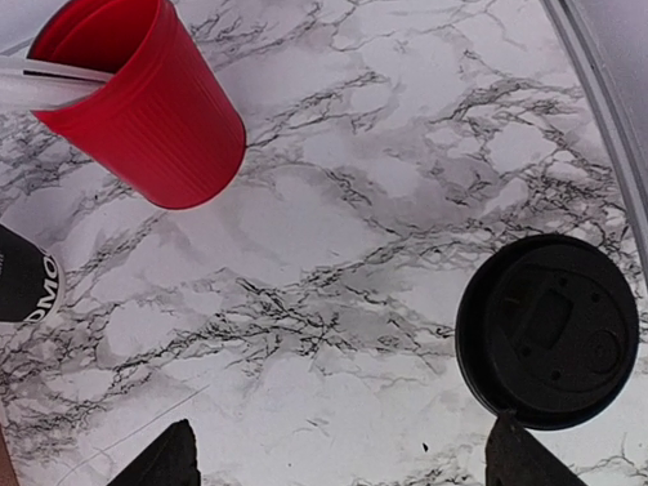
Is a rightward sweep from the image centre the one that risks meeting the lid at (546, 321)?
Yes
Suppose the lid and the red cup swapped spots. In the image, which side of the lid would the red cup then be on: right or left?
Right
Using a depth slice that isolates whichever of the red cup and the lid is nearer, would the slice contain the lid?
Yes
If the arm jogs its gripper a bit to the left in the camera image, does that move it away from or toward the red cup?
Toward
